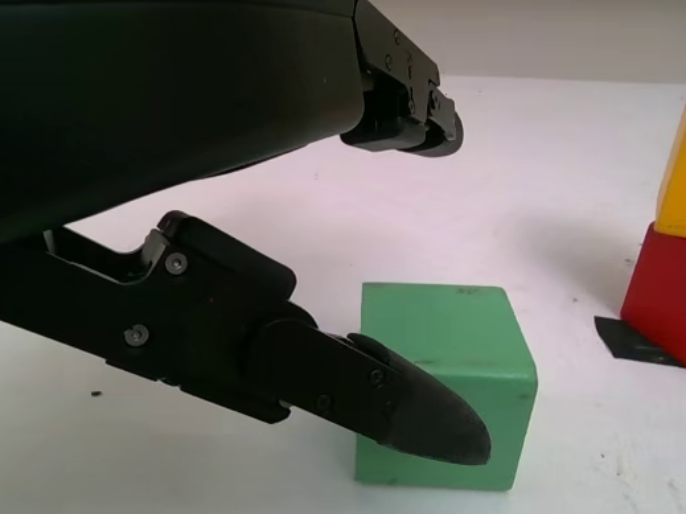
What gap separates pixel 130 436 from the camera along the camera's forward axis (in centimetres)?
17.9

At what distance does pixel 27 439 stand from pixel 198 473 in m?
0.064

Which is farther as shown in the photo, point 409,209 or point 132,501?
point 409,209

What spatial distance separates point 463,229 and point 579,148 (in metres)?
0.186

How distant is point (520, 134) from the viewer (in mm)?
461

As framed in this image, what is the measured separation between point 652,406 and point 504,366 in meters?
0.097

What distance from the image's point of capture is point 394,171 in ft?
1.281

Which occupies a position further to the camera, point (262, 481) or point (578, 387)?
point (578, 387)

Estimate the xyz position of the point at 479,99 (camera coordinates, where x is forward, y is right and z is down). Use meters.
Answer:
(0.552, 0.145, -0.168)

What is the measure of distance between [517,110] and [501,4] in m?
0.162

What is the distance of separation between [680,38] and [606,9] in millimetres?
89

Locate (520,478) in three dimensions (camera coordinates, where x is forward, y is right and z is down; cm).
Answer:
(17.0, 5.7, 7.1)

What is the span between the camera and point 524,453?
17.9 cm

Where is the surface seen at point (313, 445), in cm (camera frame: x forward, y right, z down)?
(17.9, -1.0, 6.5)

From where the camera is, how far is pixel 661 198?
208 millimetres

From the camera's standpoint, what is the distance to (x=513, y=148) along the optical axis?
1.408ft

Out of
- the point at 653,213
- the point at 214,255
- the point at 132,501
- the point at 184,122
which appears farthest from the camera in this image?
the point at 653,213

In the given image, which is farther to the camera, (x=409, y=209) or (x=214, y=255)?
(x=409, y=209)

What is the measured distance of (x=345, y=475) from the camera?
0.558ft

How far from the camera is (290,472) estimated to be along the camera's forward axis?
0.170 m

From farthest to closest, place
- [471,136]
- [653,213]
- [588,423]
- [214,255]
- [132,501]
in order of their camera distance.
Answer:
[471,136], [653,213], [588,423], [132,501], [214,255]

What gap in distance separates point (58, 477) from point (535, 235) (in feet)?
0.860

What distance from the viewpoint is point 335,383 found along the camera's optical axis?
0.100 m
